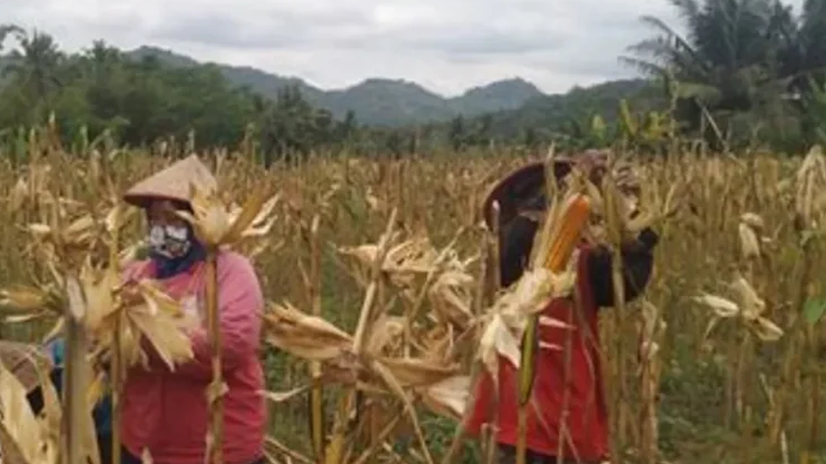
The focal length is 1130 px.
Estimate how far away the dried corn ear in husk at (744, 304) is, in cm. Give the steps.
Edges: (694, 298), (783, 335)
Real size ≈ 16.0 cm
Apparent size = √((783 − 694)² + (335 − 298)²) = 96 px
Distance from the camera = focal length × real size ÷ apparent size = 1130 × 16.0 ÷ 96 = 188.3 cm
